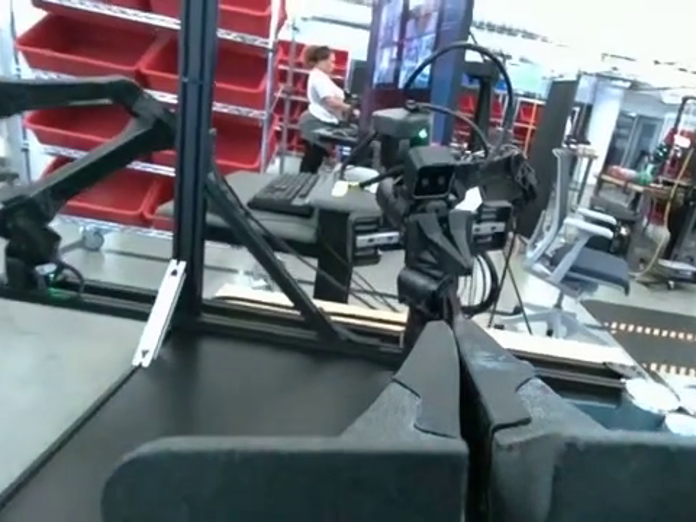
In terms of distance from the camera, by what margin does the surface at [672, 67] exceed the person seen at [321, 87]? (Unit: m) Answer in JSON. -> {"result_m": 0.69}
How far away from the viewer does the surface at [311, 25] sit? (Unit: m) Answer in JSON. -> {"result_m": 4.83}
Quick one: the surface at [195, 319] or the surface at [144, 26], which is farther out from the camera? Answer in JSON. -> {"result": "surface at [144, 26]"}
